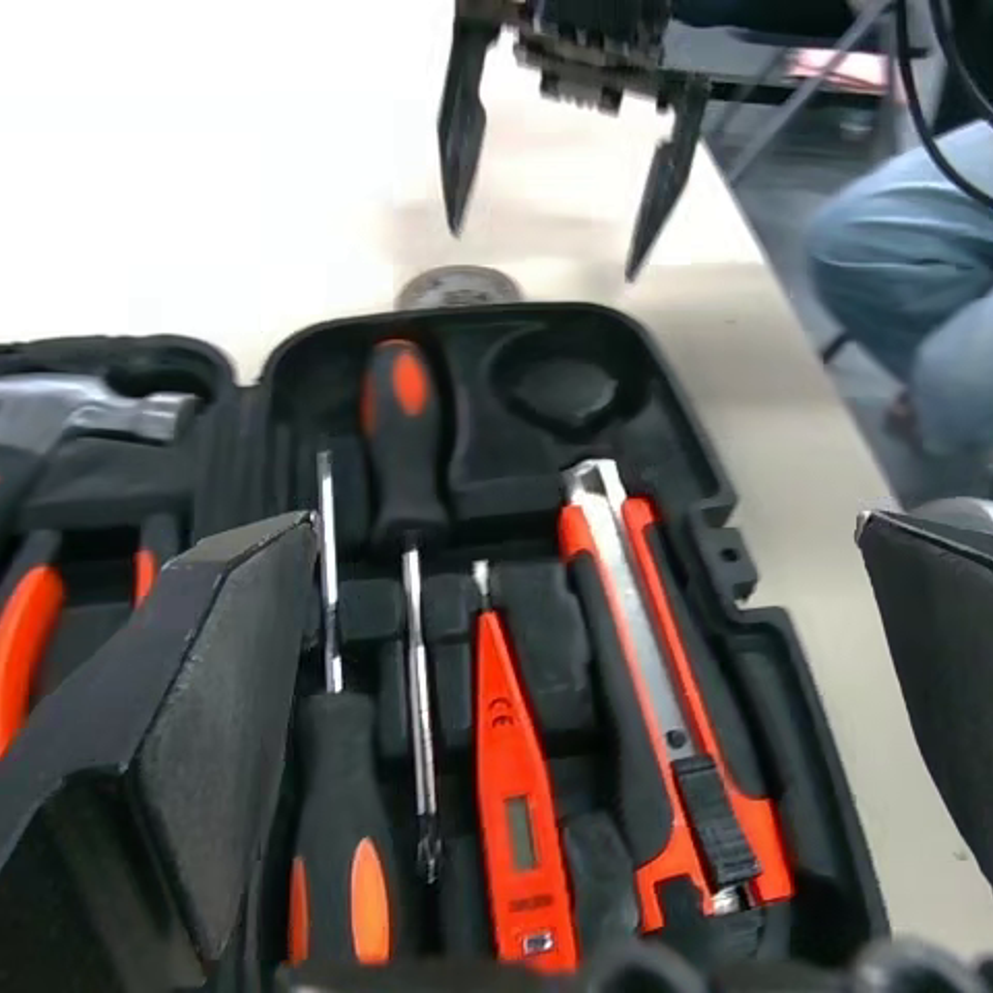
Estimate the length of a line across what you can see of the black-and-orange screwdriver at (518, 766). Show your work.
Physical span ≈ 1.6 cm
Endpoints: (476, 773), (544, 763)
Span in the image = √((544 - 476)² + (773 - 763)²) = 69 px
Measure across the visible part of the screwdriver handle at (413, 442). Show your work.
Physical span ≈ 2.2 cm
Endpoints: (369, 446), (439, 441)
Span in the image = √((439 - 369)² + (446 - 441)²) = 70 px
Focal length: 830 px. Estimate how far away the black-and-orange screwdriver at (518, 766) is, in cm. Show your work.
Distance from the camera = focal length · physical span / span in the image = 830 · 1.6 / 69 = 19.2 cm
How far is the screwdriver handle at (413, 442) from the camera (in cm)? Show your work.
Distance from the camera = focal length · physical span / span in the image = 830 · 2.2 / 70 = 26.1 cm
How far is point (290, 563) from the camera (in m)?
0.09
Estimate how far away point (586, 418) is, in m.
0.28
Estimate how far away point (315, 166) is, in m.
0.39
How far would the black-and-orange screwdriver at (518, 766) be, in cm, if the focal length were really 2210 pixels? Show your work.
Distance from the camera = focal length · physical span / span in the image = 2210 · 1.6 / 69 = 51.2 cm
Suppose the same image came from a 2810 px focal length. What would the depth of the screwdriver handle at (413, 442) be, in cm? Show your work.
Distance from the camera = focal length · physical span / span in the image = 2810 · 2.2 / 70 = 88.3 cm
